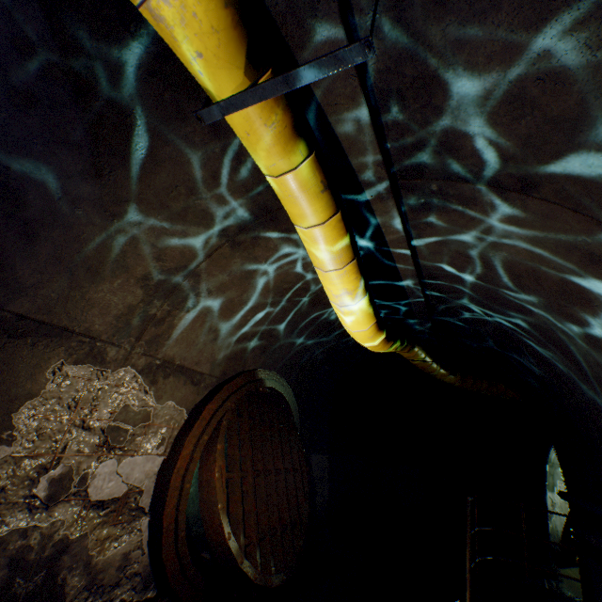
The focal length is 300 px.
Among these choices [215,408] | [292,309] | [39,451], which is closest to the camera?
[39,451]

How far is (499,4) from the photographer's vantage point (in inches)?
49.7

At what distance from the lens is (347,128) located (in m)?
2.04

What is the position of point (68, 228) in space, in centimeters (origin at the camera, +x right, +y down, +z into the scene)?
(-186, -58, 240)

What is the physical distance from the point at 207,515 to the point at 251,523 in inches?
29.6

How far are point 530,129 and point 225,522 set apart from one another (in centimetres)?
435

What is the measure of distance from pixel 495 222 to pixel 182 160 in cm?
254

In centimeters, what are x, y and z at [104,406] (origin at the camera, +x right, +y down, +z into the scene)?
(-196, 106, 301)

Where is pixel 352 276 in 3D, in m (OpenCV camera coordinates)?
(0.46, -0.22, 2.69)

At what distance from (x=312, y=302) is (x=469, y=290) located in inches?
82.7

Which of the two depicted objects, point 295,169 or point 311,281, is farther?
point 311,281

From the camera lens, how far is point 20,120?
1990 millimetres

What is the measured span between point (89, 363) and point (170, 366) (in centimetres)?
88

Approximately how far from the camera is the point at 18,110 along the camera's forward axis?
1.96 m

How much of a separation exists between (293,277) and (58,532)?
342cm

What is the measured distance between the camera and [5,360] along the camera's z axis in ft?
7.71

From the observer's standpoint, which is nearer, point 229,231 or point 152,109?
point 152,109

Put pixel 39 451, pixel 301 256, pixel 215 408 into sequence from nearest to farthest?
pixel 39 451
pixel 301 256
pixel 215 408

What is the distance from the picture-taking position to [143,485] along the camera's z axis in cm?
338

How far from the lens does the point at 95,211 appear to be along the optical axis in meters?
2.45

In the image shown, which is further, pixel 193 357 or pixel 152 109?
pixel 193 357

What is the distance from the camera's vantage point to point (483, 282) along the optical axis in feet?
10.7

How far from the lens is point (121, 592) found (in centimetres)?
317
